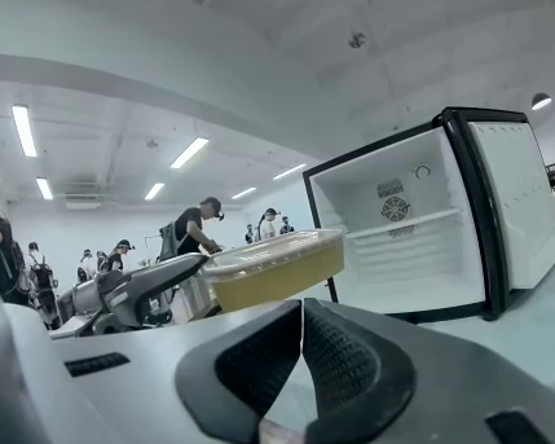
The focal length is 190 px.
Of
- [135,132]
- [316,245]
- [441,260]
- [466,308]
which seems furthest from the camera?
[135,132]

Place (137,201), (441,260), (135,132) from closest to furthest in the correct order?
(441,260)
(135,132)
(137,201)

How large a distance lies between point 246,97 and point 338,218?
1.608 metres

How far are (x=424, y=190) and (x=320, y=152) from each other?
238.1 centimetres

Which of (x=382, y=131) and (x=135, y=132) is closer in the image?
(x=135, y=132)

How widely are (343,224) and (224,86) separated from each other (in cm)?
158.3

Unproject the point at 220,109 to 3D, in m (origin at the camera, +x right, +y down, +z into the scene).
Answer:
(-0.479, -0.890, 1.412)

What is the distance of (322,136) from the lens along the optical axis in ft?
8.425

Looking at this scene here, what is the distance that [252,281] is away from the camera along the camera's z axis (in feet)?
0.572

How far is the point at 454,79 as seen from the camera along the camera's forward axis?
2.029 meters

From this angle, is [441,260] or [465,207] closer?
[465,207]

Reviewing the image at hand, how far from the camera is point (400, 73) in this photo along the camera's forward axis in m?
2.211

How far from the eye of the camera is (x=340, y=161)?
486 mm

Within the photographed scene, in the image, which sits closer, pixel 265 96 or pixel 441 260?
pixel 441 260

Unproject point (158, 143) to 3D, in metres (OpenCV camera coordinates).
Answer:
(-2.044, -1.277, 2.943)

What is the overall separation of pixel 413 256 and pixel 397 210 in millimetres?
164

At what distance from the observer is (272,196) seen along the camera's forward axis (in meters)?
5.289

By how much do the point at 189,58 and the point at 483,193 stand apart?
190.7 centimetres

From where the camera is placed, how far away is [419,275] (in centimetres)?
53.5

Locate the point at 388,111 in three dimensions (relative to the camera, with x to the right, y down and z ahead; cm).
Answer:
(212.4, -211.9, 304.7)

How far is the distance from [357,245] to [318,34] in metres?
2.573

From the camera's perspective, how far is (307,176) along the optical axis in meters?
0.557

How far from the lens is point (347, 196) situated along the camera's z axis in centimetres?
67.5
